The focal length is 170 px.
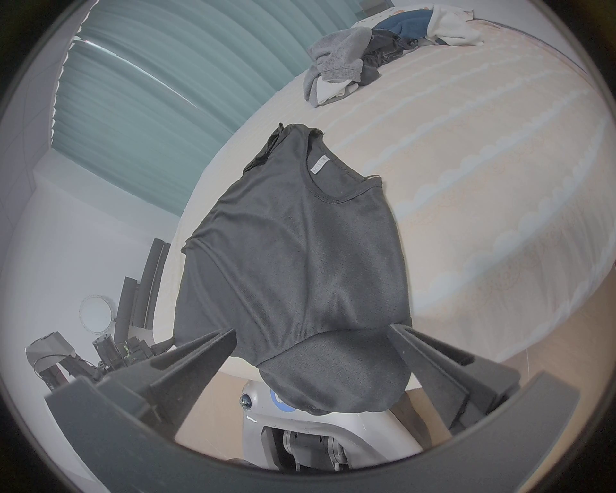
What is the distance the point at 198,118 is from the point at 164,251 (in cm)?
172.4

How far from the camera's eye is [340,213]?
183 millimetres

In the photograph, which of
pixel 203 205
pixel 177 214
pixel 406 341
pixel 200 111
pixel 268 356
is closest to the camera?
pixel 406 341

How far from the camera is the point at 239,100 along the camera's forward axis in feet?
3.57

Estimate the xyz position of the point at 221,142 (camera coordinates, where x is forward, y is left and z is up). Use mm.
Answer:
(1397, 861, 1046)

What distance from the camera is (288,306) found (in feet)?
0.57

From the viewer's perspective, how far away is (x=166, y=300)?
55.3cm

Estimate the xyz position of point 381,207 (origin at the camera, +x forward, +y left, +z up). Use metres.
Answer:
(0.153, -0.073, 0.038)

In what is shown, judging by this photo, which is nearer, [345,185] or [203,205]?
[345,185]

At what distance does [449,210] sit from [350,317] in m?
0.12

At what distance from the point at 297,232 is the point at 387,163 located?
0.14 m

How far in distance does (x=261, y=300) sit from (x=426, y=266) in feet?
0.61

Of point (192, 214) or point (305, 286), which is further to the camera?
point (192, 214)

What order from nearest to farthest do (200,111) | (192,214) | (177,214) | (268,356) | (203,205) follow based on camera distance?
(268,356)
(203,205)
(192,214)
(200,111)
(177,214)

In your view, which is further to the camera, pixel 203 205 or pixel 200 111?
pixel 200 111

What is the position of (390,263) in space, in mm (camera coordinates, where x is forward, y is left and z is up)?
(131, -70, -14)

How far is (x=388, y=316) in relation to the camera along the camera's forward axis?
4.57 inches

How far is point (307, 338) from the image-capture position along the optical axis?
0.14 m

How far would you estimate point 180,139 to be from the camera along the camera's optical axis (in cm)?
126.2

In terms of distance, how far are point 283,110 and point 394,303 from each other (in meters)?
0.70

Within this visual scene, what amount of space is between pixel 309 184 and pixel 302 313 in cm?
17.5

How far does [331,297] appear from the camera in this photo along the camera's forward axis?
5.89 inches

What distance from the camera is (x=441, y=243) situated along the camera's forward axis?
0.363 feet
